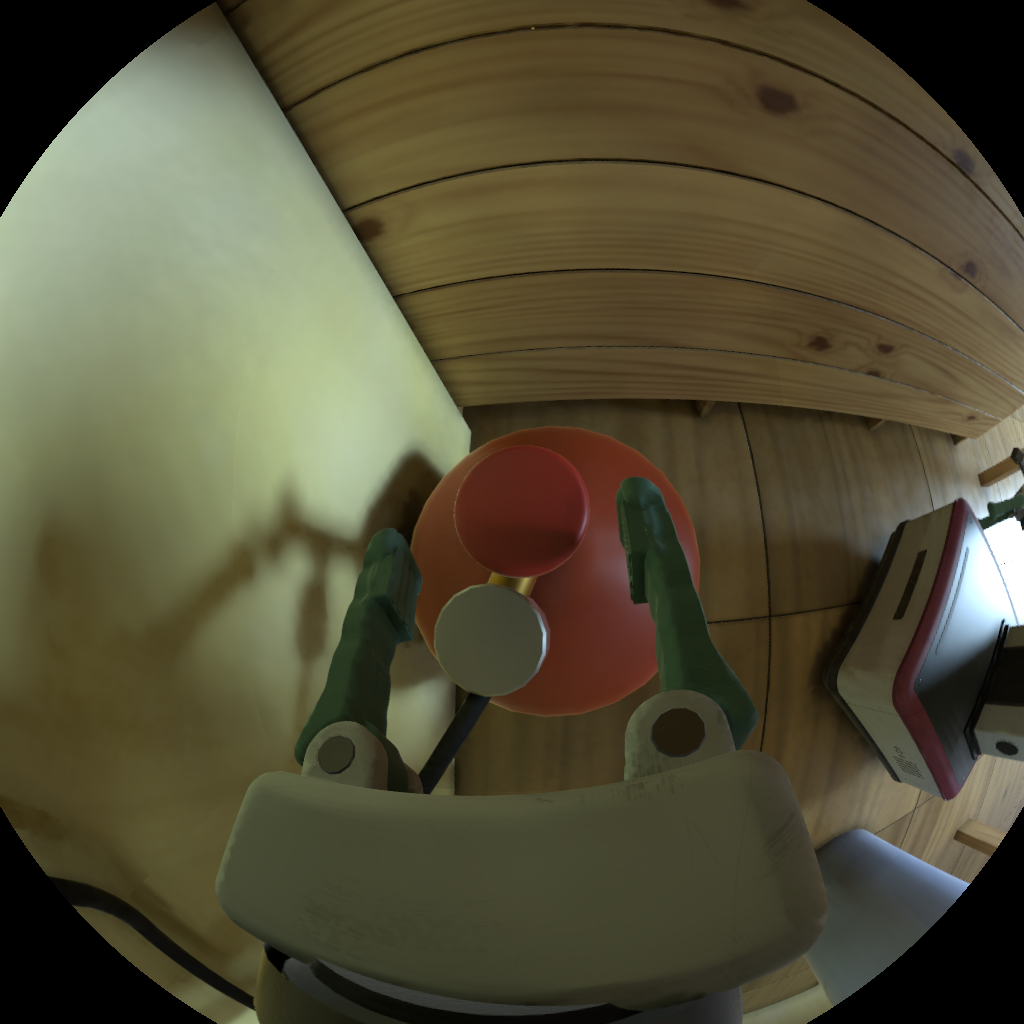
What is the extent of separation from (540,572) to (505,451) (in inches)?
2.21

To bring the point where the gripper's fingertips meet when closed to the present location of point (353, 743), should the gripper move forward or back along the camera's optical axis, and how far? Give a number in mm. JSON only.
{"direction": "back", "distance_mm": 79}

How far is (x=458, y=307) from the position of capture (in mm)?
373

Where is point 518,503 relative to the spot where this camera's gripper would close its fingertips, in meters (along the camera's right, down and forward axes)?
(0.003, -0.013, 0.015)

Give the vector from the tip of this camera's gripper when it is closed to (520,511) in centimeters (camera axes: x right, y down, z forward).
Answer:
(0.3, -1.0, 1.4)

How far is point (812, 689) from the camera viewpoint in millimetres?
420

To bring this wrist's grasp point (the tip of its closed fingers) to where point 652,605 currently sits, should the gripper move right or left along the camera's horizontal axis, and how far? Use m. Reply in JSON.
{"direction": "right", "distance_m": 0.038}

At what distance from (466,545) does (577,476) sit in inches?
2.20

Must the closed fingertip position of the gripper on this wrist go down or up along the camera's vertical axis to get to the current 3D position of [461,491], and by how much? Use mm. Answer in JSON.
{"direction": "up", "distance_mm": 19}

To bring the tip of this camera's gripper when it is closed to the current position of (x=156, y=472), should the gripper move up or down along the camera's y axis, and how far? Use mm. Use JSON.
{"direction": "up", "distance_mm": 29}

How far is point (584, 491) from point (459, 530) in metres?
0.056

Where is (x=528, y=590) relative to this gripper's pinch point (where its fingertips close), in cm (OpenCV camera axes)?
(0.9, 3.2, 5.1)

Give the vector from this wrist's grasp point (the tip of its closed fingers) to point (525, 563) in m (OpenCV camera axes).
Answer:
(0.005, 0.011, 0.008)

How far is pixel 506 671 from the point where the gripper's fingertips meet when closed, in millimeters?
76

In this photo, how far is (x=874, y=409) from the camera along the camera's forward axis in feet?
1.376

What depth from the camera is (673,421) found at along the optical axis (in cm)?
60.5

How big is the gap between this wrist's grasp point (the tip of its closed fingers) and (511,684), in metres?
0.081

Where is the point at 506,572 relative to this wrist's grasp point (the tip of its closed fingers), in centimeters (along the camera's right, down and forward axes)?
(-0.2, 1.5, 0.9)

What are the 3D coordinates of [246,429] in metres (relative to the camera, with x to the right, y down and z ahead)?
(-0.166, -0.052, 0.176)

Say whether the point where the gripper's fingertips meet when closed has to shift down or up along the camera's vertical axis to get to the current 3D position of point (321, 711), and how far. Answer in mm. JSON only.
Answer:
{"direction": "down", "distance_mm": 37}
